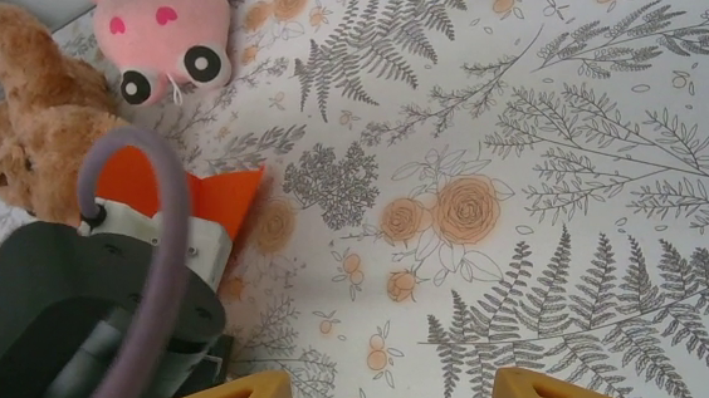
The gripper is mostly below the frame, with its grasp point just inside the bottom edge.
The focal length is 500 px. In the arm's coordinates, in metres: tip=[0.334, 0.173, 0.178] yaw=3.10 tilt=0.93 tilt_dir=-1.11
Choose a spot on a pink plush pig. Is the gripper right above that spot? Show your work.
Pink plush pig: pixel (160, 21)
Where the gripper would land: (585, 385)
Gap right in the image ≈ -0.268 m
Gap up in the image ≈ 0.269 m
Image right, in the arm's axes = (cos(yaw), sin(yaw)) = (cos(3.10), sin(3.10)) = (-0.999, 0.042)
Image up, in the arm's axes = (-sin(yaw), cos(yaw)) = (-0.042, -0.999)
Move = gap right × image right + gap up × image up = -0.268 × (-0.999, 0.042) + 0.269 × (-0.042, -0.999) = (0.256, -0.280) m
Target = tip + move = (0.334, 0.173) + (0.256, -0.280) = (0.590, -0.107) m
Length of the move = √(0.256² + (-0.280)²) = 0.379 m
Lined up (within 0.02 m)? 0.379 ≥ 0.02, so no
